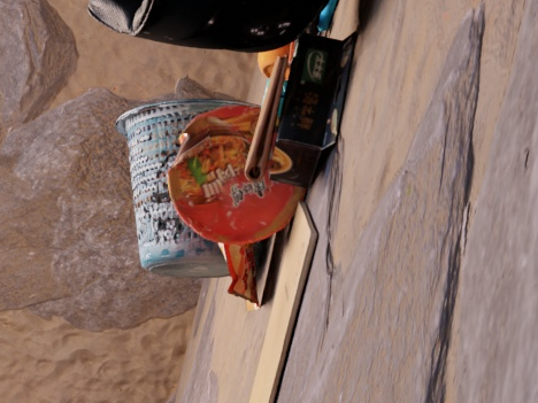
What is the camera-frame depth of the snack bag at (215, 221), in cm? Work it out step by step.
Edges: (223, 132), (231, 295)
Real size parallel to the image plane ≈ 18.4 cm
Size in the image = √((231 - 223)² + (295 - 132)²) = 163 px
Focal length ≈ 1050 px
Depth = focal length · real size / size in the image = 1050 · 18.4 / 163 = 118.5 cm
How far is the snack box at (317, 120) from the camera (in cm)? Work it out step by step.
Edges: (326, 37), (296, 185)
Real size parallel to the image plane ≈ 13.9 cm
Size in the image = √((326 - 296)² + (185 - 37)²) = 151 px
Depth = focal length · real size / size in the image = 1050 · 13.9 / 151 = 96.7 cm
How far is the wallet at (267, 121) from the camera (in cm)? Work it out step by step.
Edges: (285, 48), (252, 179)
Real size parallel to the image plane ≈ 12.5 cm
Size in the image = √((285 - 252)² + (179 - 48)²) = 135 px
Depth = focal length · real size / size in the image = 1050 · 12.5 / 135 = 97.2 cm
